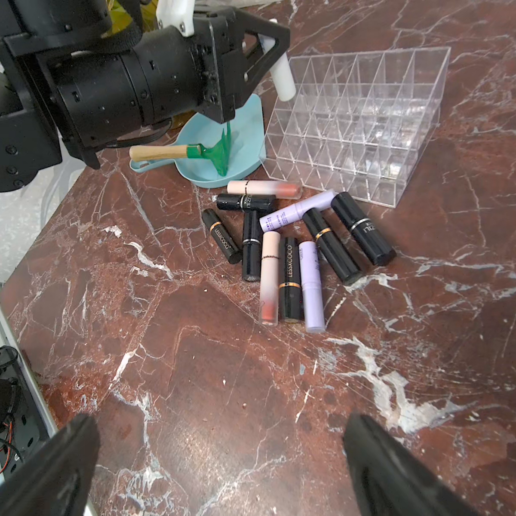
Input: fingertips to the lilac tube at column 287, row 216, forward component along the approach axis only?
Output: Approx. 236 mm.
Input: The organizer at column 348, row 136: does the gripper go up or down in its camera picture to point straight at it?
Output: Up.
Input: What forward distance along the tool axis separates the fingertips from the black tube at column 336, row 255?
Output: Approx. 177 mm.
